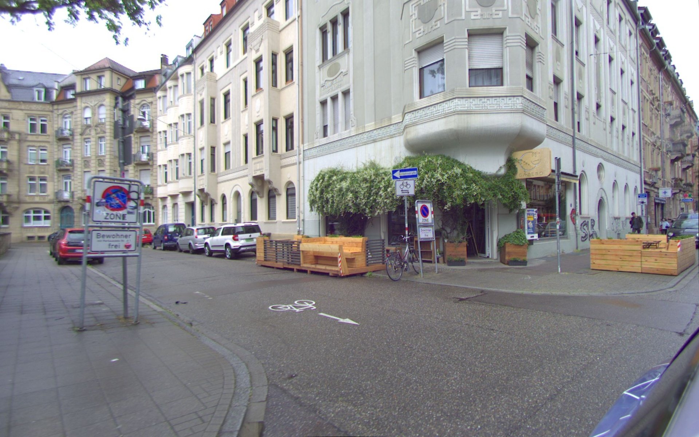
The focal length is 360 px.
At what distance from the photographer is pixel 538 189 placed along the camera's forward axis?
67.9ft

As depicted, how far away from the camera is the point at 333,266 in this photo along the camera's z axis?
11.4 meters

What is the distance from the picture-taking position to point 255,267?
13372mm

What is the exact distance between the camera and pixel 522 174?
11.8 metres

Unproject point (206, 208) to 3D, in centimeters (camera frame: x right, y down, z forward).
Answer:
(-1120, -48, 2932)

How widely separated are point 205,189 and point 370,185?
17828mm

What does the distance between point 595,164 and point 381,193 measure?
12.9m

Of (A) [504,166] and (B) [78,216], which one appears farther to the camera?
(B) [78,216]

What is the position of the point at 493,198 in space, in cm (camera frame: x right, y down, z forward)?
(513, -53, 1244)

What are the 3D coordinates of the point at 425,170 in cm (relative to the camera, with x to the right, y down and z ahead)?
(257, -135, 1151)

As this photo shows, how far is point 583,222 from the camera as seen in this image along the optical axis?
55.6ft

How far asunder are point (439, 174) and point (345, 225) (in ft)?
17.8

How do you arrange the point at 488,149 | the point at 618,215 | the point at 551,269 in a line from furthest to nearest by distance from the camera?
the point at 618,215 > the point at 488,149 > the point at 551,269

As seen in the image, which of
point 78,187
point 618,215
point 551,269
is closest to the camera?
point 551,269

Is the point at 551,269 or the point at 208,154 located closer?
the point at 551,269

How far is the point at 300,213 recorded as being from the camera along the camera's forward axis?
1915 centimetres

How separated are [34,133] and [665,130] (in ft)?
225

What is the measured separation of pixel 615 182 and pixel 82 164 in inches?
1998

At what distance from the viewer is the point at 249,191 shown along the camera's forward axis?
23702 mm

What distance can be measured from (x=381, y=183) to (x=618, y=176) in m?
17.3

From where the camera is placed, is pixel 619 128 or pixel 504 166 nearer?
pixel 504 166

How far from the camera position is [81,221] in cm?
4368

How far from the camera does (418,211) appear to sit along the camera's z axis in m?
10.4
